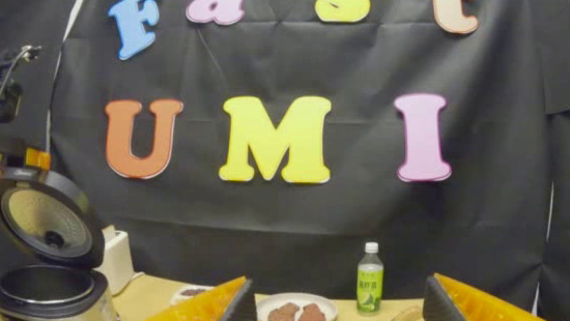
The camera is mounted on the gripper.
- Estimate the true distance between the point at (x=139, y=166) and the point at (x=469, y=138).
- ~111.6 cm
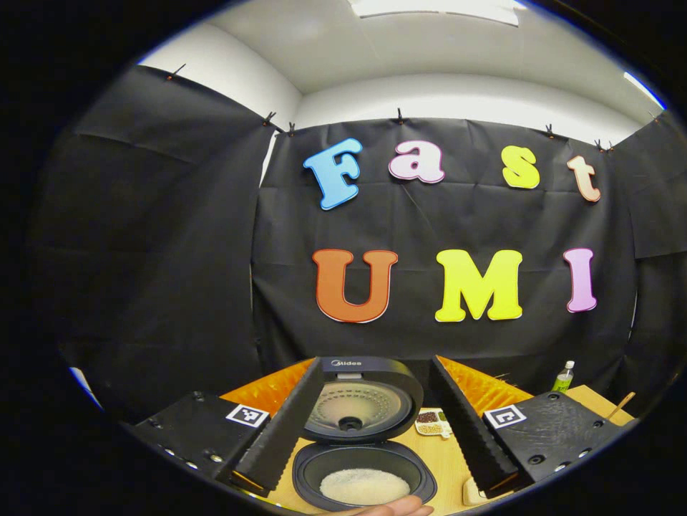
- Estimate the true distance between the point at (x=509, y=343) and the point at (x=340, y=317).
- ~61.9 cm
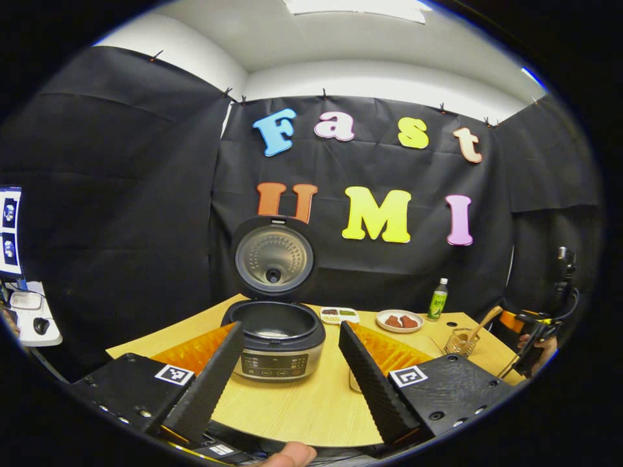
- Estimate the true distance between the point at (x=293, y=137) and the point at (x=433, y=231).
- ~89.2 cm
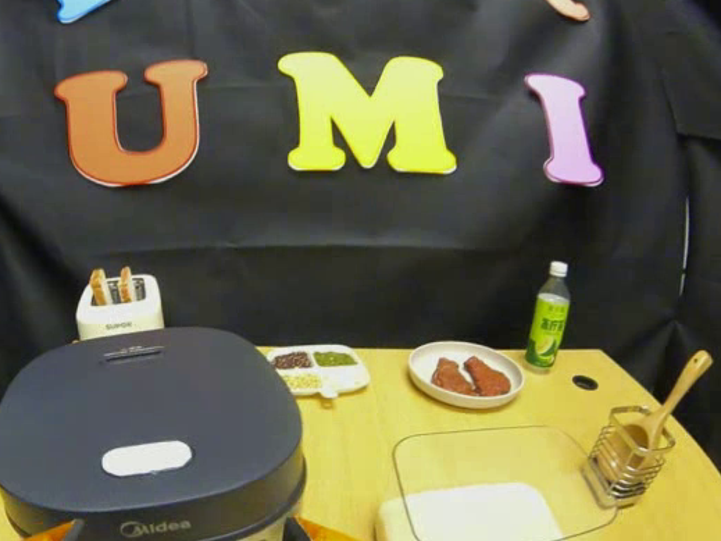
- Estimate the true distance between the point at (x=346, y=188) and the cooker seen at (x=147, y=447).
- ~67.8 cm
